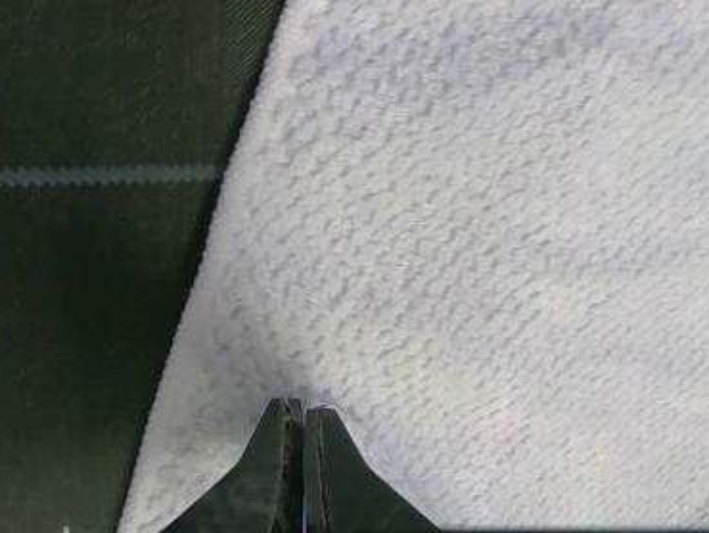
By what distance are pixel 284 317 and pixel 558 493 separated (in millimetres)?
116

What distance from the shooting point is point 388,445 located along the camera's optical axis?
179 millimetres

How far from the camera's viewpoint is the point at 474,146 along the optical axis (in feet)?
0.51

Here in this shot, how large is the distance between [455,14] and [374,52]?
1.8cm

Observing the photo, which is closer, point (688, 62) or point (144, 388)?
point (144, 388)

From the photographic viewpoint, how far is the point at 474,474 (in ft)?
0.65

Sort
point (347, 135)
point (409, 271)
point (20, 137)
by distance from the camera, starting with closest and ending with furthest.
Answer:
1. point (20, 137)
2. point (347, 135)
3. point (409, 271)

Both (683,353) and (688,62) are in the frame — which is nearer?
(688,62)

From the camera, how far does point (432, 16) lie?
141 millimetres

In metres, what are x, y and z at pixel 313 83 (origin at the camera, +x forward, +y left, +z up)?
(0.134, 0.007, 0.032)

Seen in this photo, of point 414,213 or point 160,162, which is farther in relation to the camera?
point 414,213

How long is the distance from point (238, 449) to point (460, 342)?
0.06 meters

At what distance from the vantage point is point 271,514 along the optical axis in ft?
0.28

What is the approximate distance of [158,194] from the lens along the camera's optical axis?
129 millimetres

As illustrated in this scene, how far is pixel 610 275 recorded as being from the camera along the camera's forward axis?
192 millimetres

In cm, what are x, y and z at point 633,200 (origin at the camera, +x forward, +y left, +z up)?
(18.5, -6.7, 1.6)

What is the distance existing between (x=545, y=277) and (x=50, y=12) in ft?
0.40

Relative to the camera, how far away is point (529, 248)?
0.574 ft

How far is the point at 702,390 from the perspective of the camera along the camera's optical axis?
0.765 feet

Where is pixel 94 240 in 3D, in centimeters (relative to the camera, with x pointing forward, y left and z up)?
(12.7, 4.4, 0.4)

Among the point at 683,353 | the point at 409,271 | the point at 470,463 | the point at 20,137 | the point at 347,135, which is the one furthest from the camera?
the point at 683,353

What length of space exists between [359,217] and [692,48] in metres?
0.09

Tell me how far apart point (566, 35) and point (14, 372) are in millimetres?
124
